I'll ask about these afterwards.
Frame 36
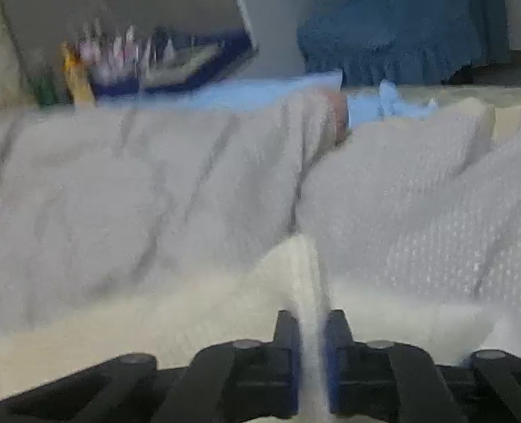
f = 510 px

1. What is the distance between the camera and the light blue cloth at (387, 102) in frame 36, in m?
0.52 m
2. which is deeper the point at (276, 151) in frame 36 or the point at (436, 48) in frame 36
the point at (436, 48) in frame 36
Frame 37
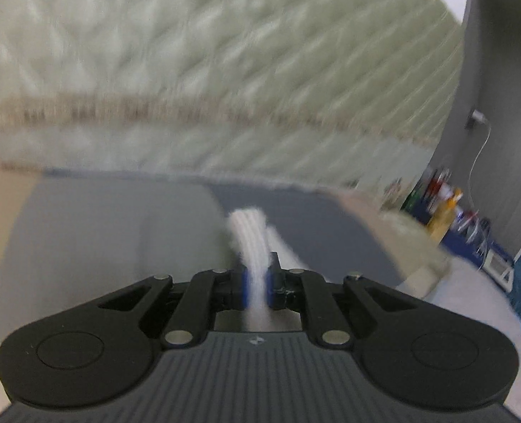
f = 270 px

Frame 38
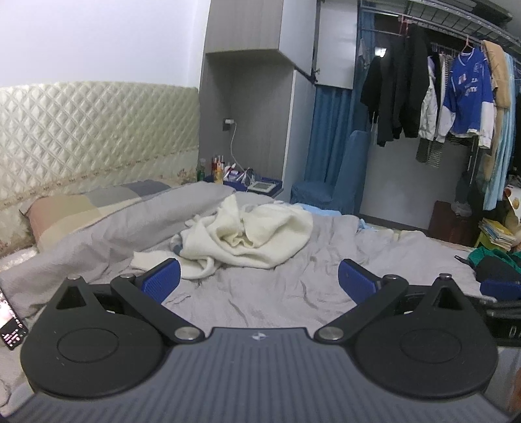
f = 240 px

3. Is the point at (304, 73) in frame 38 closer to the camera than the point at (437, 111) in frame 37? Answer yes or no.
no
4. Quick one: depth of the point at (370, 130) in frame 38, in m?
2.07 m
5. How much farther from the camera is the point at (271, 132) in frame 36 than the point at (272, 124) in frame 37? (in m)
0.15 m
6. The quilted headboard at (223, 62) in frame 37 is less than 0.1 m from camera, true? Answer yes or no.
no
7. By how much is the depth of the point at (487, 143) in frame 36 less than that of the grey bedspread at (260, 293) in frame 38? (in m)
0.13 m
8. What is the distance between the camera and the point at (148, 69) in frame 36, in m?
1.26 m
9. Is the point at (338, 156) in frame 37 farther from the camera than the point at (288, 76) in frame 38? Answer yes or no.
no
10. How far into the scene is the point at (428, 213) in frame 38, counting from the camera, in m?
2.21 m
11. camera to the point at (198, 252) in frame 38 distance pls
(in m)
0.57 m
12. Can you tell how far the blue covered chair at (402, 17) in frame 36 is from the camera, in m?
1.26 m
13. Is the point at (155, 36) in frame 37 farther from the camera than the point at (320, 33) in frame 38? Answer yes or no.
no
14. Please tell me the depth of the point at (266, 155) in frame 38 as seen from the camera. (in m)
1.74 m
